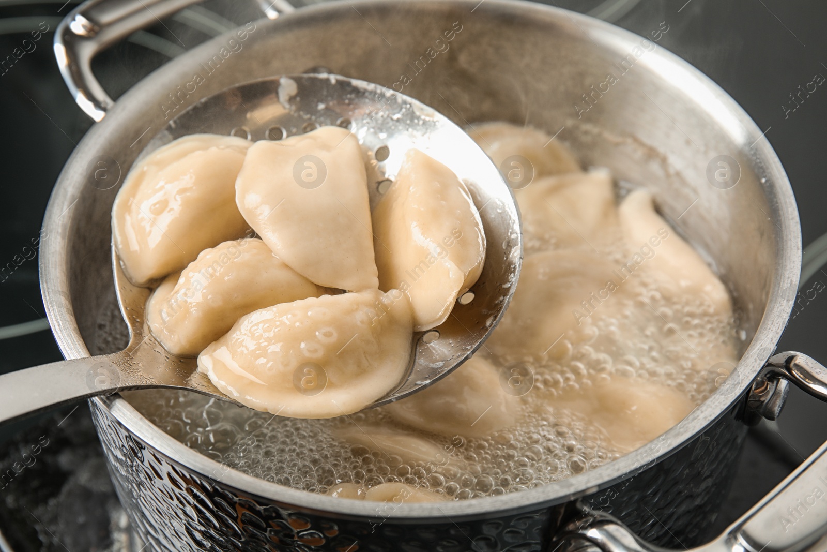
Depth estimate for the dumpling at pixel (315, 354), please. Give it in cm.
Approx. 30.3 centimetres
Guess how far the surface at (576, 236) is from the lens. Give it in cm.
Approx. 41.1 centimetres
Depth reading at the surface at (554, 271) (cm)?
Approx. 38.3 centimetres
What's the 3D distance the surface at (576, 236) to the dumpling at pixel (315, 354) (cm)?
Approx. 14.7 centimetres
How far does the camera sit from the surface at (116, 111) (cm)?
Approx. 35.4 centimetres
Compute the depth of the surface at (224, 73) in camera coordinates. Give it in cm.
Approx. 38.7 centimetres
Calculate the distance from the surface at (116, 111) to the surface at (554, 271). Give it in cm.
Approx. 16.2 centimetres
